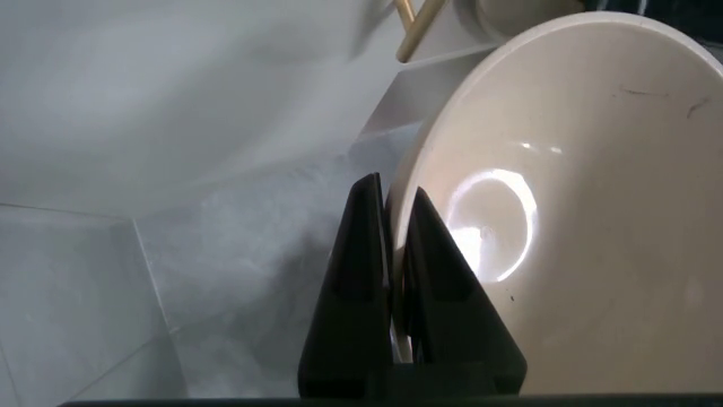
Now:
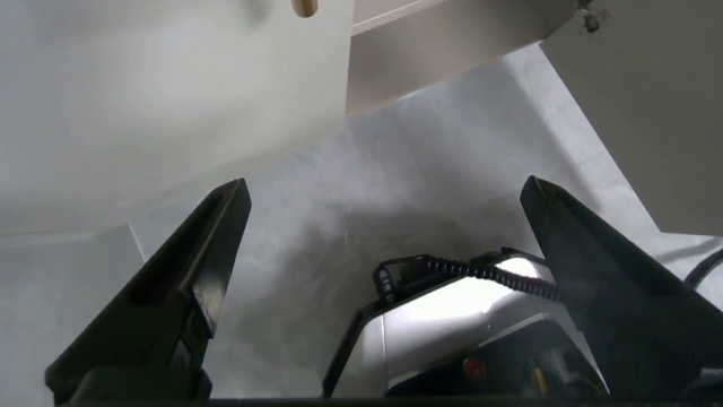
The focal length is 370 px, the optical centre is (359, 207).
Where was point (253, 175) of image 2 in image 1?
[258, 186]
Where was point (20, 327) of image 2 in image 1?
[53, 302]
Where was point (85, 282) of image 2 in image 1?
[100, 269]
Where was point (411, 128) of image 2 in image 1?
[401, 156]
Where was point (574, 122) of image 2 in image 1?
hidden
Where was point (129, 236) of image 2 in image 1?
[134, 233]
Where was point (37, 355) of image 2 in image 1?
[64, 330]
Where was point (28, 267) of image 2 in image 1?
[61, 248]
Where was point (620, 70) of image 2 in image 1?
hidden
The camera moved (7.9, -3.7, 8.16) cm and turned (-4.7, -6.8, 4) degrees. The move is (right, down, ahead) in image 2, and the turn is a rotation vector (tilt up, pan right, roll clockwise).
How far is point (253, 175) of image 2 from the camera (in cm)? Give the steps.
Match in image 1: (258, 186)
Lens distortion: small
With the camera's turn undone = (258, 186) rotated by (4.7, 6.8, -4) degrees = (301, 162)
Shift in x = 301 - 253 = 48 px
Pixels from centre = 301 - 359 = -58 px
Depth = (focal length * move right - pixels from centre * move ahead) / shift = (370 * 7.9 - (-58) * 8.16) / 48 = (2923 - (-473.28)) / 48 = 3396.28 / 48 = 70.8 cm
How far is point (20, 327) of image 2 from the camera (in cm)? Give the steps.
Match in image 1: (53, 302)
Lens distortion: small
With the camera's turn undone = (53, 302) rotated by (4.7, 6.8, -4) degrees = (131, 281)
Shift in x = 131 - 20 = 111 px
Pixels from centre = 131 - 359 = -228 px
Depth = (focal length * move right - pixels from centre * move ahead) / shift = (370 * 7.9 - (-228) * 8.16) / 111 = (2923 - (-1860.48)) / 111 = 4783.48 / 111 = 43.1 cm
